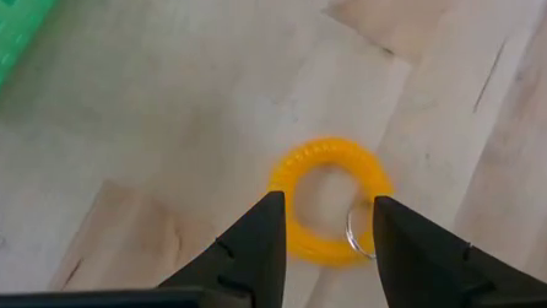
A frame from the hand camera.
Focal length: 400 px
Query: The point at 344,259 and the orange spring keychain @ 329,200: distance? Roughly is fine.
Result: That's roughly 1in.
